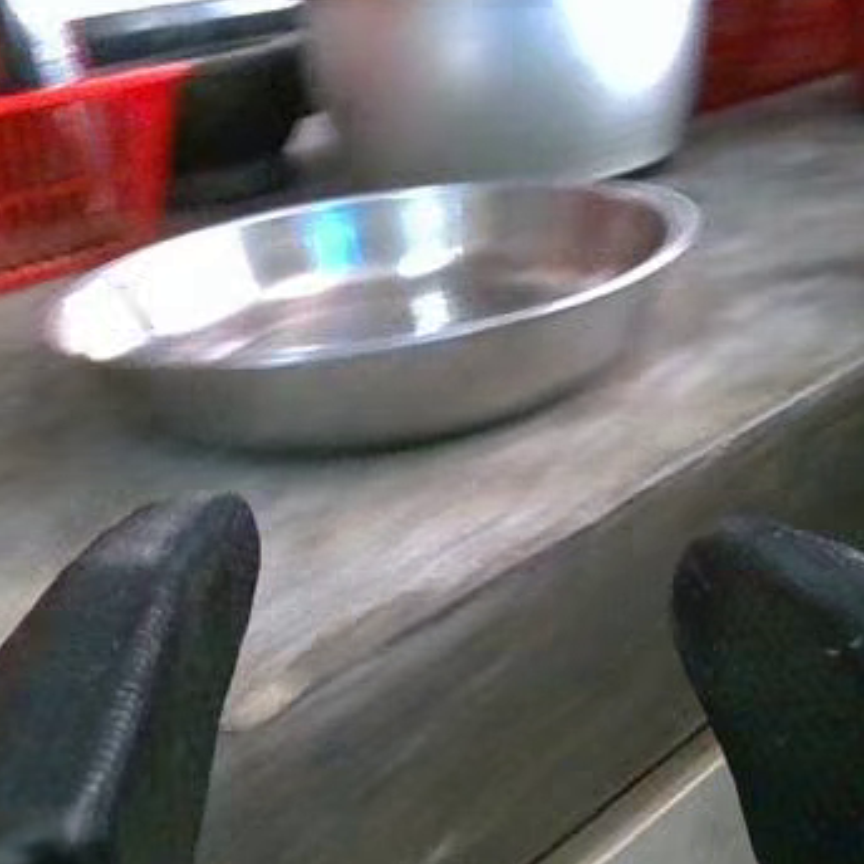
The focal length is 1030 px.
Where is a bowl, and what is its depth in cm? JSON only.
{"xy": [380, 300], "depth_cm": 33.7}
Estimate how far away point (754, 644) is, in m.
0.087
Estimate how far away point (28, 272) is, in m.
0.485
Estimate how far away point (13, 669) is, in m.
0.068
